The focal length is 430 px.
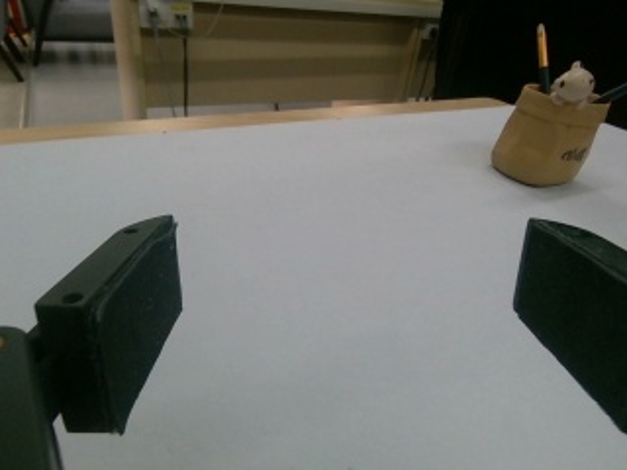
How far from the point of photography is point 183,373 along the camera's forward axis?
179 millimetres

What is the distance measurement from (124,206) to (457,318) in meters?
0.219

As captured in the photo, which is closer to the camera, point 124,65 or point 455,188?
point 455,188

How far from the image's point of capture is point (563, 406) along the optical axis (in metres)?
0.186

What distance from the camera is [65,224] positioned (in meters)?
0.255

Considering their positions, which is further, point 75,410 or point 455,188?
point 455,188

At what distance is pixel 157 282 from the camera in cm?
8.9

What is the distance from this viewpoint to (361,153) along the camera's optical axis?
0.409 meters

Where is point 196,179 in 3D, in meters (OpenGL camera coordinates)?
(-0.090, 0.043, -0.325)

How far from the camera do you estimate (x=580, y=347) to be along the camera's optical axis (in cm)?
8.1

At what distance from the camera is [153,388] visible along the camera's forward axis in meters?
0.171

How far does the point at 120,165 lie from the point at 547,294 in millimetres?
318

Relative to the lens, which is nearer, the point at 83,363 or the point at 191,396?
the point at 83,363

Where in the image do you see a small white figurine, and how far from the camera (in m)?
(571, 81), 0.339 m

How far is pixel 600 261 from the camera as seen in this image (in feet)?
0.252

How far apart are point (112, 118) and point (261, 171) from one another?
226.9 centimetres

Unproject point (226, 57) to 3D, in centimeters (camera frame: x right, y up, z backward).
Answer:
(-31.8, 64.5, -152.9)

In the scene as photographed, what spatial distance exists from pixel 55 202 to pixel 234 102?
145.6 centimetres
